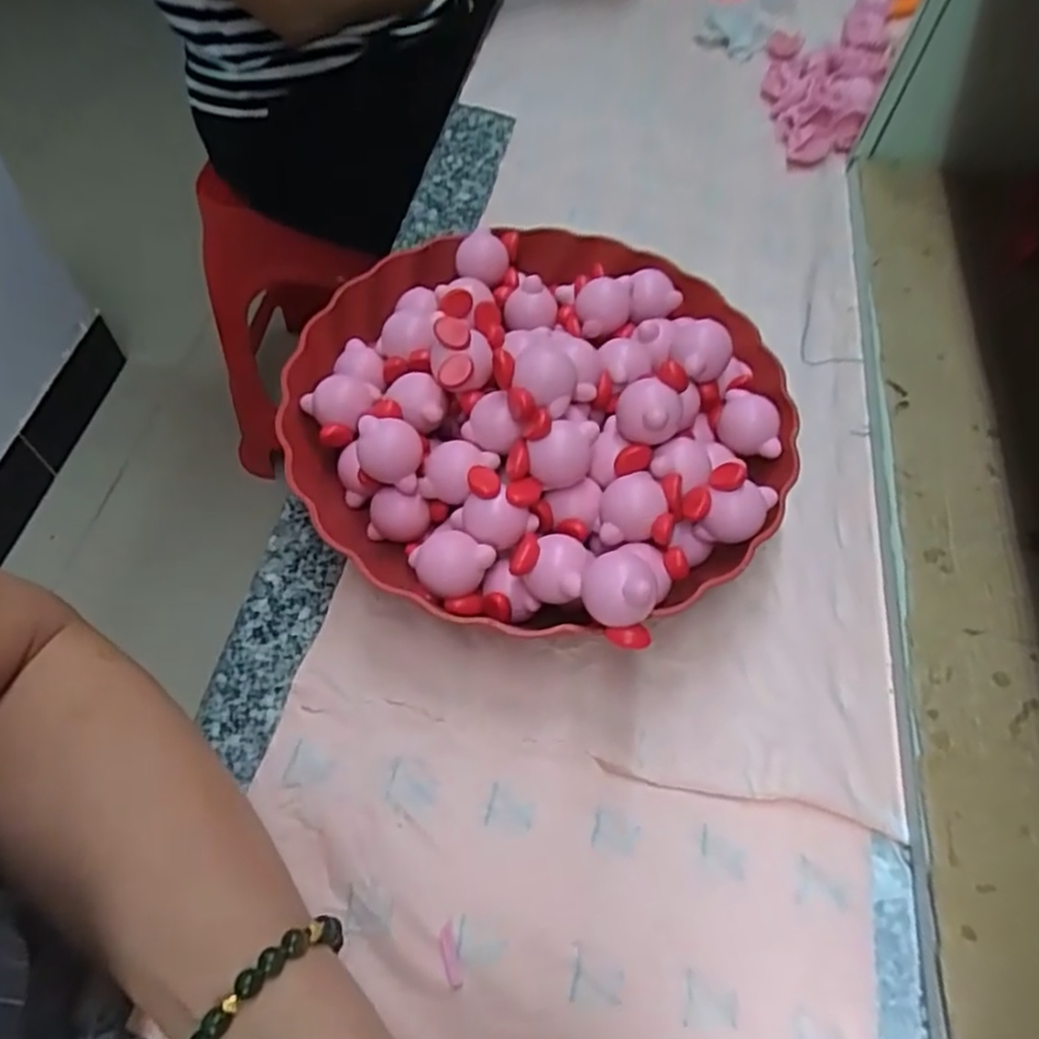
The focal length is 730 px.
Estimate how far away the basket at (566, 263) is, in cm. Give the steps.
Edges: (274, 430), (800, 430)
Real span ~ 26.5 cm
Span in the image = 800 - 274 = 526 px
Depth = focal length * real span / span in the image = 730 * 26.5 / 526 = 36.8 cm
